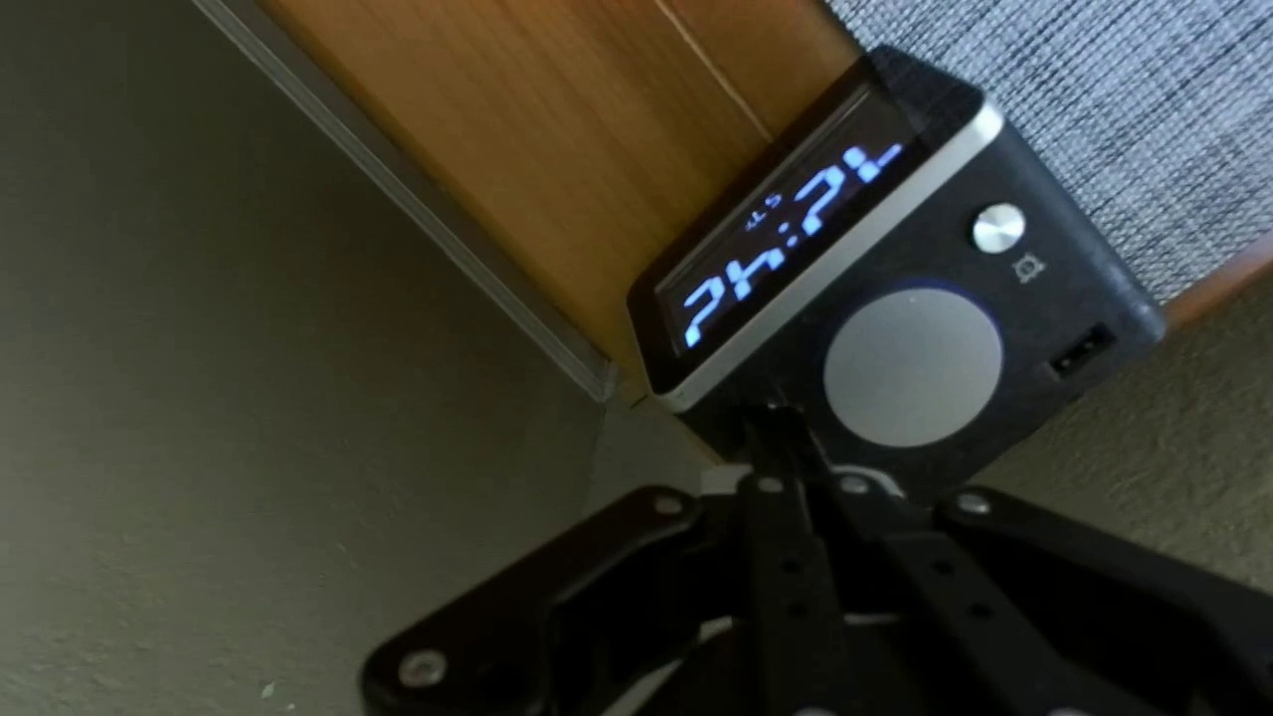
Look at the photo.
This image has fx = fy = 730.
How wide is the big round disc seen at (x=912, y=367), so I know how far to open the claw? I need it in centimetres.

approximately 3.9 cm

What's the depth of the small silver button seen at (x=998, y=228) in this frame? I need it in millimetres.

approximately 154 mm

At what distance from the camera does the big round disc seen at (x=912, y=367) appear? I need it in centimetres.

approximately 16.5 cm

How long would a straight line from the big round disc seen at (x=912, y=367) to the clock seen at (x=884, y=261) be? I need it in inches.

approximately 1.0 in

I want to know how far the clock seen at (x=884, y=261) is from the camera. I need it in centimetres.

approximately 15.9 cm

